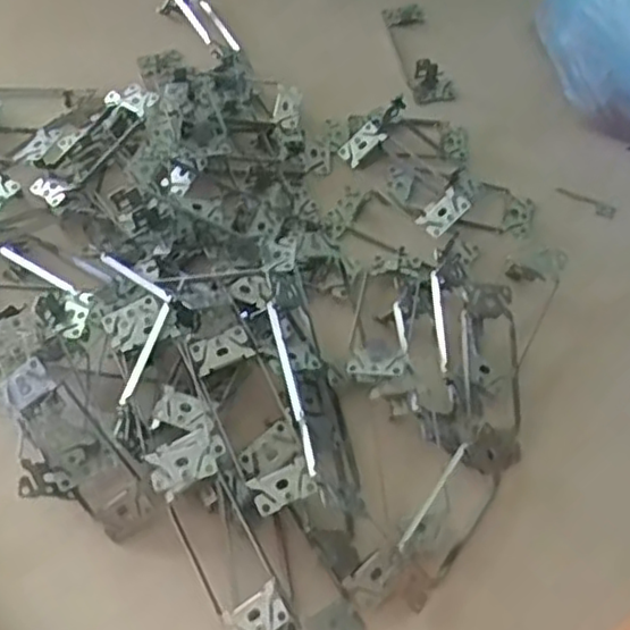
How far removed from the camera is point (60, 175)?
0.520 meters

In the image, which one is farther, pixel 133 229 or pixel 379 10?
pixel 379 10

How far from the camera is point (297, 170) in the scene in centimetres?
53.0

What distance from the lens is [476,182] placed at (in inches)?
20.94

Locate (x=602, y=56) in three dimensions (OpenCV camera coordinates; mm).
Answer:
(205, -185, 532)

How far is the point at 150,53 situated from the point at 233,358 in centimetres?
28.8

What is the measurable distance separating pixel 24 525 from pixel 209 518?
0.102 m

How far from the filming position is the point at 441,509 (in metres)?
0.418

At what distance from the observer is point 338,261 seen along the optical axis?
0.490 meters

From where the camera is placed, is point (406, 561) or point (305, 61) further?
point (305, 61)

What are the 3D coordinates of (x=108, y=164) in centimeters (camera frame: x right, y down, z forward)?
(-14.5, -10.6, 52.8)

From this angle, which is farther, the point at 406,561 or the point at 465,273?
the point at 465,273

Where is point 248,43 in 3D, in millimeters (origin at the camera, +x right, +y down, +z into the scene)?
(-53, -216, 599)

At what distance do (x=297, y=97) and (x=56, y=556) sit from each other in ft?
1.115

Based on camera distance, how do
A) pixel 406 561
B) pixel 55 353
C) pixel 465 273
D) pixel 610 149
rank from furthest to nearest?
1. pixel 610 149
2. pixel 465 273
3. pixel 55 353
4. pixel 406 561

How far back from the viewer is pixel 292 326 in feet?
1.521

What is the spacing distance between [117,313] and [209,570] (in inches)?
6.07

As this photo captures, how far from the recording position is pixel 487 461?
1.420 ft

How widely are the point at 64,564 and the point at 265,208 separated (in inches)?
9.86

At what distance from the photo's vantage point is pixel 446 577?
412 millimetres

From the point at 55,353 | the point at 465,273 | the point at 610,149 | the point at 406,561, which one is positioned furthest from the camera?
the point at 610,149

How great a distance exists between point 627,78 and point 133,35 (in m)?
0.376

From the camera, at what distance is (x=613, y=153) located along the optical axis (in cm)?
56.2
